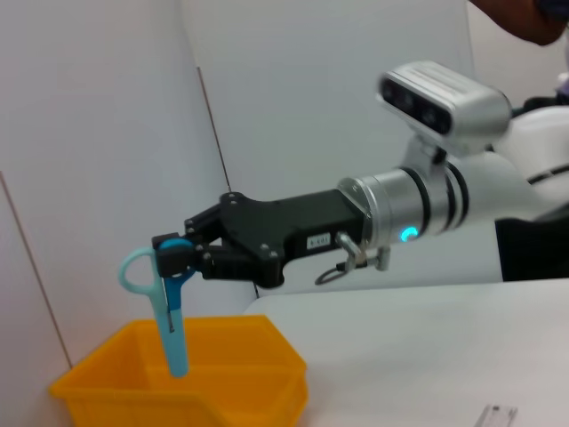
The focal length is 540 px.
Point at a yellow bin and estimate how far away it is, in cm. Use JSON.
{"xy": [245, 382], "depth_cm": 60.4}
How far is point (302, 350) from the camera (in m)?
0.740
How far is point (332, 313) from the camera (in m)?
0.826
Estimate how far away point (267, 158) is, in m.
0.868
